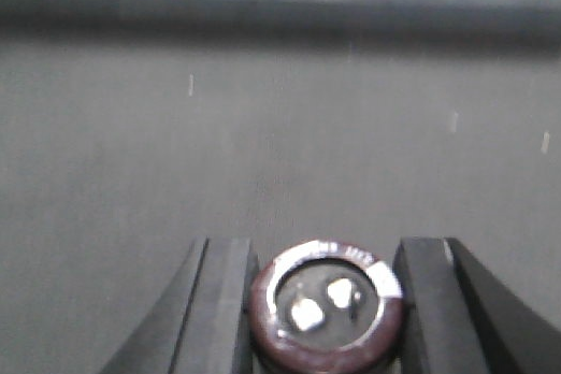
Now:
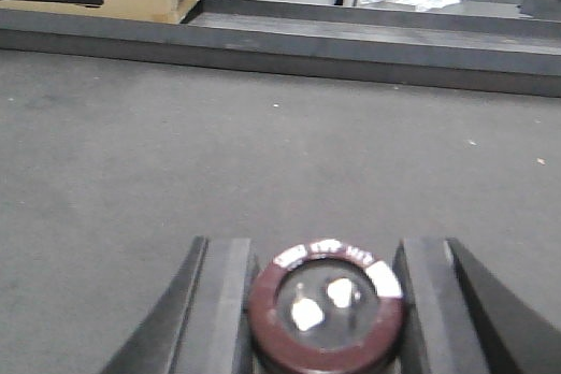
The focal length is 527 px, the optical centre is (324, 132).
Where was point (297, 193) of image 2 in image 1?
[220, 223]
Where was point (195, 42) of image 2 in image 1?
[78, 9]
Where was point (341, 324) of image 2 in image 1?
moved
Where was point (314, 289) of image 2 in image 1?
moved
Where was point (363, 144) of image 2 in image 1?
[312, 139]
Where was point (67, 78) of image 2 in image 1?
out of view
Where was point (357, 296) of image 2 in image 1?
moved
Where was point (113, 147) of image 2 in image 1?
out of view
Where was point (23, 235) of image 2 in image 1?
out of view
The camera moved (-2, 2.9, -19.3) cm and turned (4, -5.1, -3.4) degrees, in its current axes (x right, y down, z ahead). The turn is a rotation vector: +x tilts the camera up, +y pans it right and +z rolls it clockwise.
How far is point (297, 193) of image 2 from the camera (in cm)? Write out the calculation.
In image 1: (220, 223)
Lens distortion: small
Without the rotation = (220, 223) rotated by (-4, 5.1, 3.4) degrees = (261, 255)
Parallax in y = 255 - 193 = 62 px
Pixels from centre = 255 - 132 = 123 px
Depth = (focal length * move down - pixels from centre * move ahead) / parallax = (527 * 2.9 - 123 * (-19.3)) / 62 = (1528.3 - (-2373.9)) / 62 = 3902.2 / 62 = 62.9 cm
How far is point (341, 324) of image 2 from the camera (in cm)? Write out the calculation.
In image 1: it moved, so can't triangulate
Depth by eye ≈ 9.2 cm
